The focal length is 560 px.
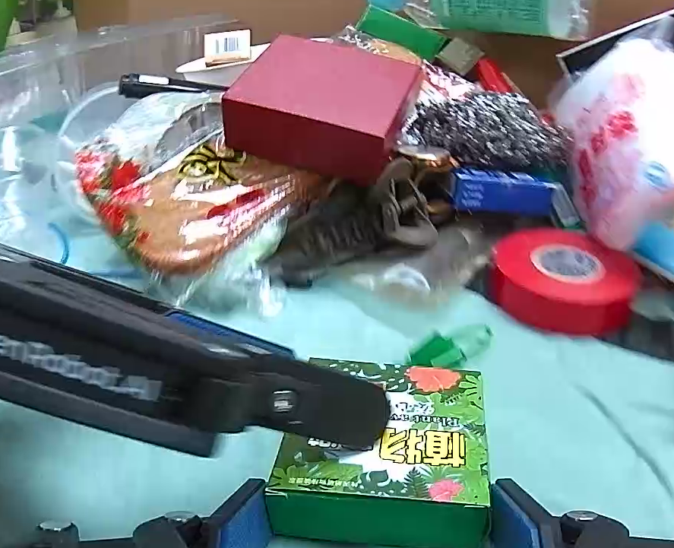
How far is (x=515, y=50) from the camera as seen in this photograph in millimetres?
349

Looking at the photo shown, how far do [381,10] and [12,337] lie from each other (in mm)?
345

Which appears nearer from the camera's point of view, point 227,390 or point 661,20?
point 227,390

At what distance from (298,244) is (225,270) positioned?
0.138 feet

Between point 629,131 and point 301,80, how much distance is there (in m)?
0.162

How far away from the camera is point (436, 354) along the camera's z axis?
0.222 m

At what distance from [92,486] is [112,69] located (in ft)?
1.121

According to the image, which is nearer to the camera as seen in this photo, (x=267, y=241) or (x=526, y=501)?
(x=526, y=501)

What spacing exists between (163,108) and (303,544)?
23.4cm

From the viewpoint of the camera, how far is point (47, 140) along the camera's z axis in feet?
1.052

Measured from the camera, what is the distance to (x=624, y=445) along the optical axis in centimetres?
17.9

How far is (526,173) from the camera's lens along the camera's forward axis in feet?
0.988

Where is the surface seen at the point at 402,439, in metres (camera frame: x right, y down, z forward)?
(0.016, 0.041, 0.137)

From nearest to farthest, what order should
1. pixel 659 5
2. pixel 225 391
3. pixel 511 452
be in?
pixel 225 391, pixel 511 452, pixel 659 5

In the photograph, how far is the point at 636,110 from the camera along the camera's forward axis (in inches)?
9.65

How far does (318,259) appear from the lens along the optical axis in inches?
11.01

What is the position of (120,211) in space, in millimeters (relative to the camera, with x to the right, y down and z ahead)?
(-99, -31, 247)

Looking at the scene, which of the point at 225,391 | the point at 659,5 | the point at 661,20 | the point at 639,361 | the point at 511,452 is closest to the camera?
the point at 225,391

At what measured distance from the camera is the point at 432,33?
0.351 meters

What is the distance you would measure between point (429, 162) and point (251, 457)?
16.9cm

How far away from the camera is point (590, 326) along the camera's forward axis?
239 mm

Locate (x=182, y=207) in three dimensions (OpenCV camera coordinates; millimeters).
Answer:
(-71, -32, 254)
